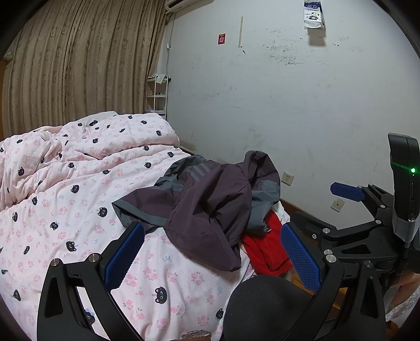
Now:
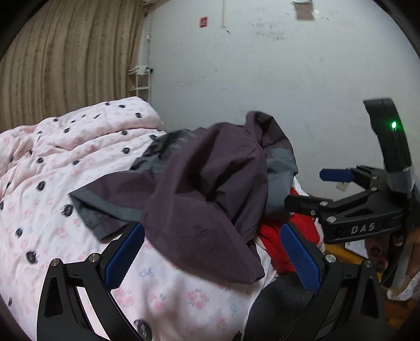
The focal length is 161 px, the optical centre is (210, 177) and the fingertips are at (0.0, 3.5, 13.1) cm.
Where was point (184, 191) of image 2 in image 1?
[197, 212]
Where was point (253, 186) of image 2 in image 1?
[240, 211]
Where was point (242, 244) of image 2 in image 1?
[228, 246]
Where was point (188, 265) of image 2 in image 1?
[194, 255]
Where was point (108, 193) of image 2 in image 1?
[140, 203]
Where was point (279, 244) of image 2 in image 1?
[257, 251]
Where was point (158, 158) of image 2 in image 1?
[176, 178]
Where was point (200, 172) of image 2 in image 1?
[207, 200]
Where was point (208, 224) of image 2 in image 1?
[209, 232]
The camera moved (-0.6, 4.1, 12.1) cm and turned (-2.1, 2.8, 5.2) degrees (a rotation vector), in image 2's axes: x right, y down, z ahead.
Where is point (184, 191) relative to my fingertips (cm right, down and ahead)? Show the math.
Same point in image 1: (197, 212)
Lens distortion: too large to triangulate
Depth ≈ 15.5 cm
Right of the camera = (x − centre x) × depth / focal length = (184 − 210) × 15.5 / 161 = -2.5 cm
Down from the camera = (y − centre y) × depth / focal length = (191 − 177) × 15.5 / 161 = 1.3 cm
From the fingertips = (right, down, depth) − fingertips = (-2.5, 1.3, 15.5) − (0.0, 3.5, 13.1) = (-2.5, -2.2, 2.4) cm
Between the fingers? no
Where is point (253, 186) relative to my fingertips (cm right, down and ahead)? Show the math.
Same point in image 1: (240, 211)
Lens distortion: small
Corrected for the turn = (240, 211) rotated by (2.1, -2.8, -5.2) degrees = (234, 202)
Parallax in x = 234 − 253 = -19 px
Pixels from centre = 234 − 210 = 24 px
Depth = (focal length × move right − pixels from centre × move ahead) / parallax = (161 × (-0.6) − 24 × 12.1) / (-19) = (-96.6 − 290.4) / (-19) = -387 / (-19) = 20.4 cm
Right of the camera ≈ 5.6 cm
Down from the camera ≈ 1.2 cm
From the fingertips = (right, down, depth) − fingertips = (5.6, 1.2, 20.4) − (0.0, 3.5, 13.1) = (5.6, -2.3, 7.3) cm
Between the fingers? no
